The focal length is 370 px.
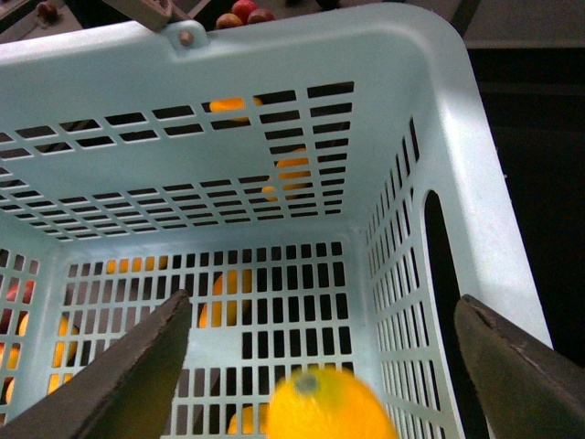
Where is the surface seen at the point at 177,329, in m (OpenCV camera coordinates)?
(-0.028, 0.026, 0.090)

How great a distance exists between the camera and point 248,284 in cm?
34.0

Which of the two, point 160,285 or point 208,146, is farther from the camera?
point 160,285

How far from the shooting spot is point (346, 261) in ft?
1.094

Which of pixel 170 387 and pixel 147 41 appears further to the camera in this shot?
pixel 147 41

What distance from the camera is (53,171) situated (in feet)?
0.807

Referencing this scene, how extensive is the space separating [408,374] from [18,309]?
0.333 metres

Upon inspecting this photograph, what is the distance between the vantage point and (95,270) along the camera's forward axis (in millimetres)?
361

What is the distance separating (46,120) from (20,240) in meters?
0.170

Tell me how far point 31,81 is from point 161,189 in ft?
0.351

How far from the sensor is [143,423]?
76mm

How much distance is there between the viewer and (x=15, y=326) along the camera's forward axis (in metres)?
0.317

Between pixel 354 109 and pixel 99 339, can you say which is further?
pixel 99 339

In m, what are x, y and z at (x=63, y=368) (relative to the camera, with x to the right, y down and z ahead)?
(-0.210, 0.132, 0.330)

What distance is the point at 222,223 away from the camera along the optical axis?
337mm

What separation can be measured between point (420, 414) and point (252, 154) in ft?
0.608

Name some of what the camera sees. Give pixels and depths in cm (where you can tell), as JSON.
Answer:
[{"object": "turquoise basket", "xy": [475, 183], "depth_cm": 13.6}, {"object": "blurred yellow fruit", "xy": [331, 407]}]

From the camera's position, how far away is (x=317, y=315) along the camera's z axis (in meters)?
0.322
